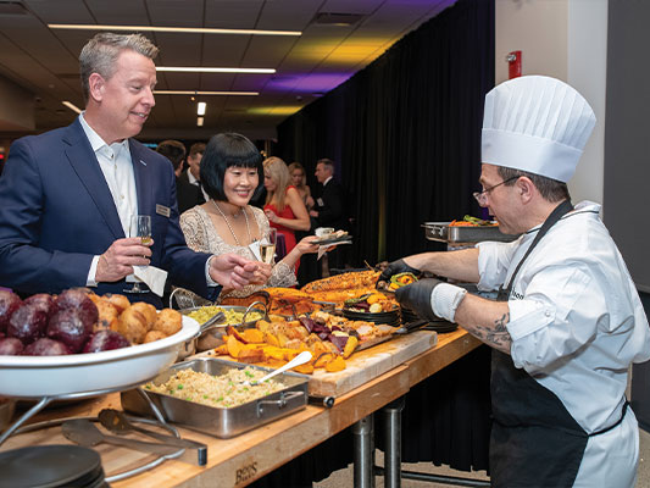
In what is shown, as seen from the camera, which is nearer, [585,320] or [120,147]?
[585,320]

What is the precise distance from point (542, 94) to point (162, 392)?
4.67 feet

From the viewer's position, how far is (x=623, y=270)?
1772mm

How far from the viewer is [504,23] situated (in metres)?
5.39

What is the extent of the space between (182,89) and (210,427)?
37.2 ft

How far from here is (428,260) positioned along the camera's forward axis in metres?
2.62

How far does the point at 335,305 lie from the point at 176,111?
13239mm

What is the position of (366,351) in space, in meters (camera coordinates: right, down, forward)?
(0.13, 0.34, 1.98)

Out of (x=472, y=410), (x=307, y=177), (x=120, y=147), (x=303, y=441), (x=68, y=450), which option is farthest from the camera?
(x=307, y=177)

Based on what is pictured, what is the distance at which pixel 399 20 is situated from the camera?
24.2ft

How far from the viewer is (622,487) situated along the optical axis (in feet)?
5.89

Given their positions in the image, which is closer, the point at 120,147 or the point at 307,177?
the point at 120,147

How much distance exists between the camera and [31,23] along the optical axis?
7.43m

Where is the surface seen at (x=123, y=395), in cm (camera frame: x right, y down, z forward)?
(-46, 35, 144)

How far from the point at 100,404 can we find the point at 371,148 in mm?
8736

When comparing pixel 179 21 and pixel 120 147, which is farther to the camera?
pixel 179 21

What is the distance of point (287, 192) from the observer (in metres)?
6.74

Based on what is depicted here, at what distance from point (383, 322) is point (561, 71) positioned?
299 centimetres

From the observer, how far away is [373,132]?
9.89 meters

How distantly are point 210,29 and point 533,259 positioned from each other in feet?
22.0

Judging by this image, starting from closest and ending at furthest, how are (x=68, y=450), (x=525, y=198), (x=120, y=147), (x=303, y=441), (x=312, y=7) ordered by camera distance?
1. (x=68, y=450)
2. (x=303, y=441)
3. (x=525, y=198)
4. (x=120, y=147)
5. (x=312, y=7)

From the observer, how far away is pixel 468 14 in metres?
6.34

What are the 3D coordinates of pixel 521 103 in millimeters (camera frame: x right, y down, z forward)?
(627, -450, 2022)
